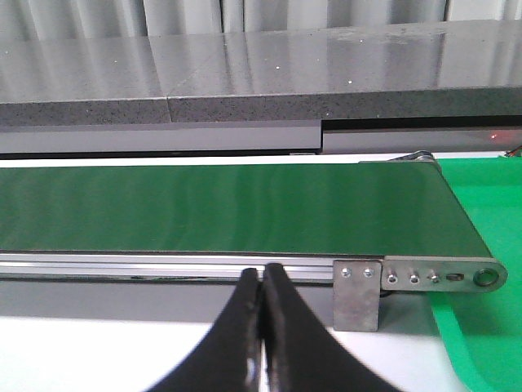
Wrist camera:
Input: whats the distance to the green tray at (480, 342) from the gripper fingers
Output: 10.0 inches
